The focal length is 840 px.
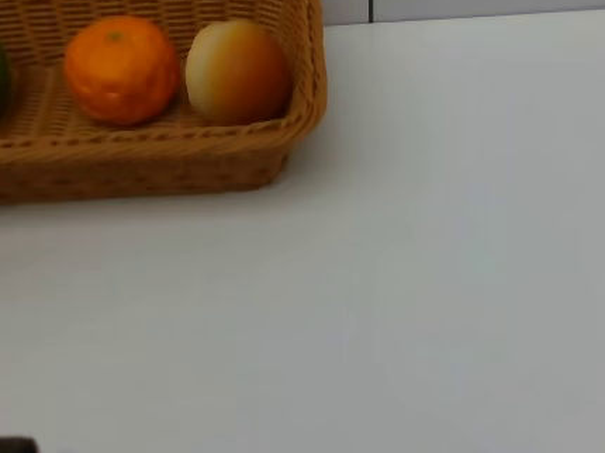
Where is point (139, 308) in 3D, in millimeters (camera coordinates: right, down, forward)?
(-94, 48, 491)

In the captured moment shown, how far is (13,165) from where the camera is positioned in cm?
49.0

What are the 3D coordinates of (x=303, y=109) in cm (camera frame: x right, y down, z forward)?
(0.0, -7.0, 50.6)

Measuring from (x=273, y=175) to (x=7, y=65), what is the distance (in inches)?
7.85

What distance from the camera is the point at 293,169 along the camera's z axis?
0.565 m

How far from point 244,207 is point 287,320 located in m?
0.098

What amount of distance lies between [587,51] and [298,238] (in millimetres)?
275

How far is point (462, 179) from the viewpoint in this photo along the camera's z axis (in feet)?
1.788

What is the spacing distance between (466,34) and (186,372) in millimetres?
357

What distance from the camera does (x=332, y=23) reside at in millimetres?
673

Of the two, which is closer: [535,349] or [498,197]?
[535,349]

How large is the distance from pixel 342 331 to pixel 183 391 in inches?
3.62

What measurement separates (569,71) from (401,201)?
0.590ft

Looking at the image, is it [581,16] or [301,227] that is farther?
[581,16]

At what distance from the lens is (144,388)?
0.452 meters

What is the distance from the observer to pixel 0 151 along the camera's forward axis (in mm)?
489

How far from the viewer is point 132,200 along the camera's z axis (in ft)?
1.826

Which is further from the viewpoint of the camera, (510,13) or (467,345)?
(510,13)

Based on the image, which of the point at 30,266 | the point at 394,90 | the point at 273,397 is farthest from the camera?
the point at 394,90

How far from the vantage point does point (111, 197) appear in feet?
1.821

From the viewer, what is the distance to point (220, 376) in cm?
45.3

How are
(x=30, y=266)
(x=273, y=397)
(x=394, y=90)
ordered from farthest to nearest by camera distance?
1. (x=394, y=90)
2. (x=30, y=266)
3. (x=273, y=397)

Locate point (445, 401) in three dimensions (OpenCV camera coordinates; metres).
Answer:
(0.073, 0.090, 0.430)
